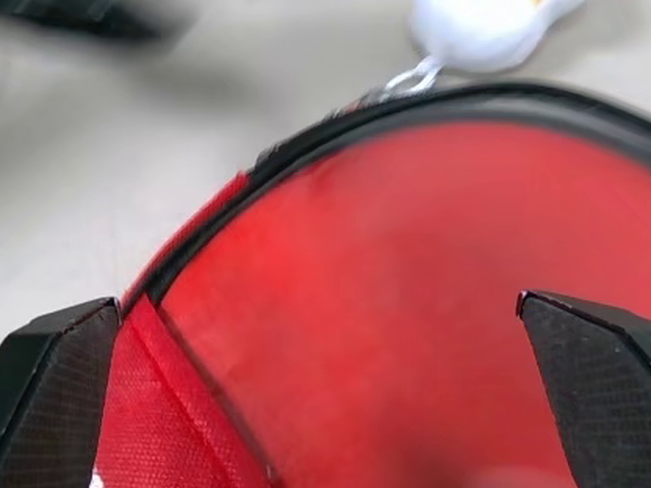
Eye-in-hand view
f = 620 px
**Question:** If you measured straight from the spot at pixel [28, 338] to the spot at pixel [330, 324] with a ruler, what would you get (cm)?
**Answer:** 12.5

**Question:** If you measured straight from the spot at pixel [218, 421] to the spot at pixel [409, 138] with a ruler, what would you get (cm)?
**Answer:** 11.6

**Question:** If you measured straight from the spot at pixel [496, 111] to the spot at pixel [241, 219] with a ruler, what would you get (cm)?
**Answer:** 9.5

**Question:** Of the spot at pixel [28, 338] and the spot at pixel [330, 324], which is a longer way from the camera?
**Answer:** spot at pixel [330, 324]

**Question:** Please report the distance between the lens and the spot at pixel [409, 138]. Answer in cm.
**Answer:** 22.1

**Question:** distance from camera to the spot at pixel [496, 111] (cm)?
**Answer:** 22.2

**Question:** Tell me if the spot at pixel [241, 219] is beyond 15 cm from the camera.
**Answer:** Yes.

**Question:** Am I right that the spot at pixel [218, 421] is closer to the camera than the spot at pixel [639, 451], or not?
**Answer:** No.

